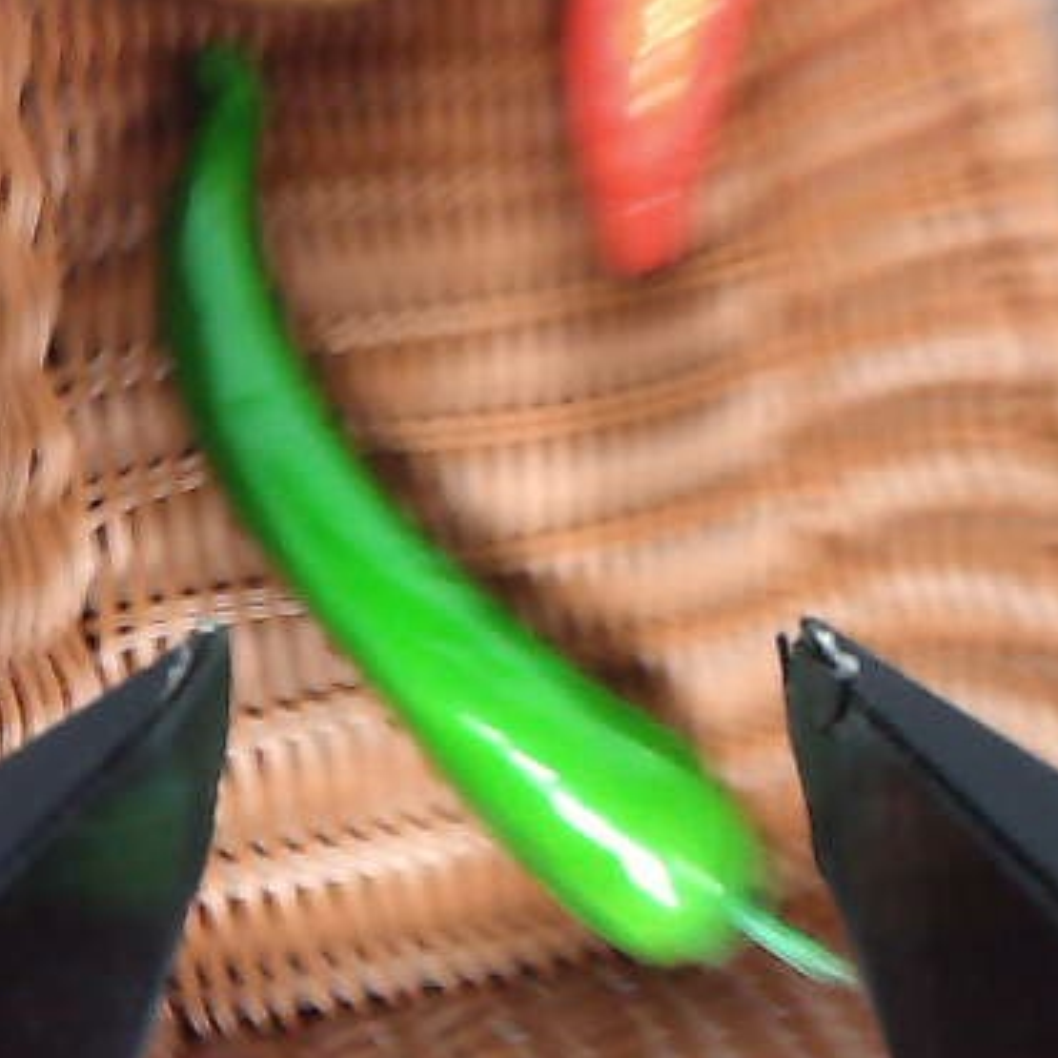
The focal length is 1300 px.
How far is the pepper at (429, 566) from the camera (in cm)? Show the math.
Actual size: about 14.4 cm
Endpoints: (181, 196), (693, 961)
Size in pixels = sqrt((693 - 181)^2 + (961 - 196)^2) = 921 px
Depth = focal length * actual size / size in pixels = 1300 * 14.4 / 921 = 20.3 cm
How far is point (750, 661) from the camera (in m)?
0.233
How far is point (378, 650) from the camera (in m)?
0.197
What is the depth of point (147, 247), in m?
0.222
